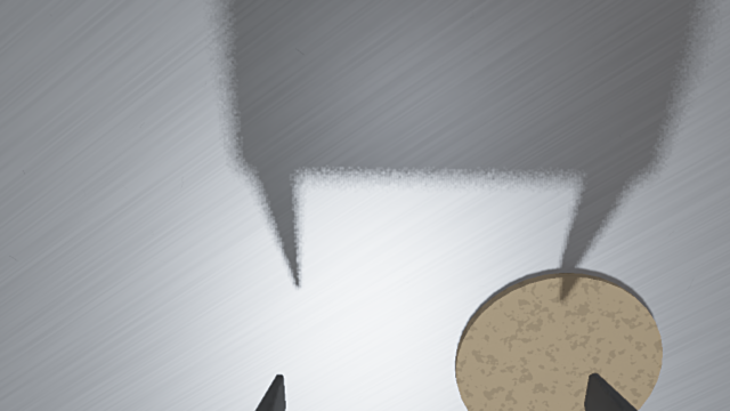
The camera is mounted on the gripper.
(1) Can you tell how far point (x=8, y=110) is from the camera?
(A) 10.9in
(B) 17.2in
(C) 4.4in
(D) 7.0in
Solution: D
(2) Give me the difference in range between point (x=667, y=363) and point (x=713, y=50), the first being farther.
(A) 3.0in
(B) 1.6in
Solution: B
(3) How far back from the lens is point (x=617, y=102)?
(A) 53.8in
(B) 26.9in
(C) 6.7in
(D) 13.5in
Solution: C
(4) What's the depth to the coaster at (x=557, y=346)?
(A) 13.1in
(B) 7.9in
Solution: B
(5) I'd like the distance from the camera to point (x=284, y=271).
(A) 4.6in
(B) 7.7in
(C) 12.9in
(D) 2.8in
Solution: B
